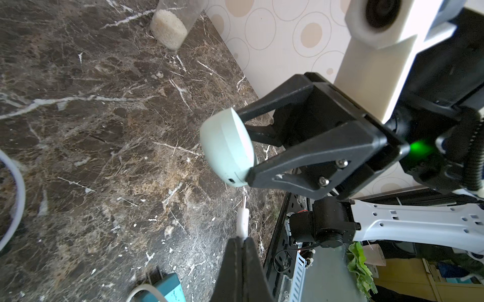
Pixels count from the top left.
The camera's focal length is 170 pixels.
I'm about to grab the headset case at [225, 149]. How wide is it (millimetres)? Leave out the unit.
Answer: 30
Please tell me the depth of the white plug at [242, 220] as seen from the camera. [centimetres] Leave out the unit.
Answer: 9.8
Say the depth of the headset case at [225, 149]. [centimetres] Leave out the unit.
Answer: 9.9
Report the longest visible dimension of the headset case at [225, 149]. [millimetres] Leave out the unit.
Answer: 48
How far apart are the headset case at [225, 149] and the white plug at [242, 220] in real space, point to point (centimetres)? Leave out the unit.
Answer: 4.0
